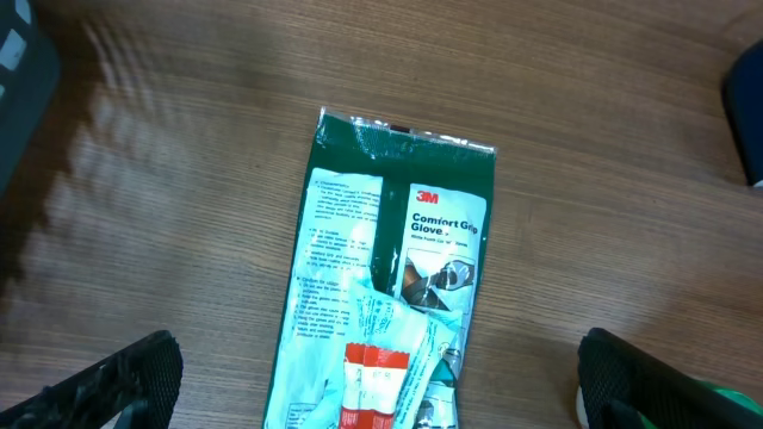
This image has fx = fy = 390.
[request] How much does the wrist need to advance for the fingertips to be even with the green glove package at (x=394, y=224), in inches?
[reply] 6.6 in from the fingertips.
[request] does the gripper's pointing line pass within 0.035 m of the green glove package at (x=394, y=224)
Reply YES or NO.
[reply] NO.
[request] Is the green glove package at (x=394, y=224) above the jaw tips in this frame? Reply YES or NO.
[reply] YES.
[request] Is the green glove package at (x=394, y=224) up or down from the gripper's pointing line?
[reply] It's down.
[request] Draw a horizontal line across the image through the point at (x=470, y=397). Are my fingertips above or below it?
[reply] The fingertips appear above the point at (x=470, y=397) in the image.
